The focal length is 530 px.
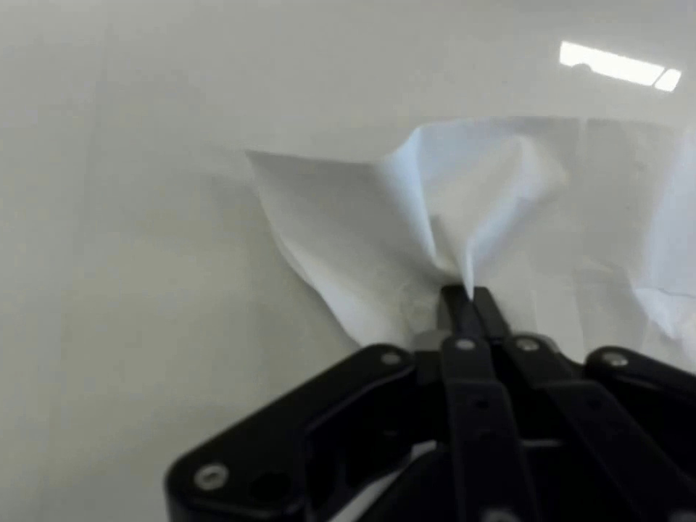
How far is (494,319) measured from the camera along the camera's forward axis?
14.3 cm

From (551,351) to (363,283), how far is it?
60 millimetres

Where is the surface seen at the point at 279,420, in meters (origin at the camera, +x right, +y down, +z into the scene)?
(-0.013, 0.030, 0.099)

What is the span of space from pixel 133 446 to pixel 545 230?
0.138m

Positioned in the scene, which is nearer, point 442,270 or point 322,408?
point 322,408

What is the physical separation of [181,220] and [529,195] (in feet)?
0.344

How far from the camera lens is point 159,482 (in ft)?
0.504

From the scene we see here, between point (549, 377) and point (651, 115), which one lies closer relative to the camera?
point (549, 377)

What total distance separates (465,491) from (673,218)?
0.140 m

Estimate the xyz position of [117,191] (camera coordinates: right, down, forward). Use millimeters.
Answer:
(-65, -20, 152)

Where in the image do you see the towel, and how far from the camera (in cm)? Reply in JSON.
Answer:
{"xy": [341, 211], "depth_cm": 15.8}

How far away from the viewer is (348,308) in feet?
0.531

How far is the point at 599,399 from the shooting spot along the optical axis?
97 millimetres

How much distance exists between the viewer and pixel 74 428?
149mm

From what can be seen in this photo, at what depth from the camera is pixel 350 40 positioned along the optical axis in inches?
6.58

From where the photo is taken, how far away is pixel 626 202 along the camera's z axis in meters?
0.166

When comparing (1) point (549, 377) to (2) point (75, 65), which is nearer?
(1) point (549, 377)

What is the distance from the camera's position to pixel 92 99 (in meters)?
0.151
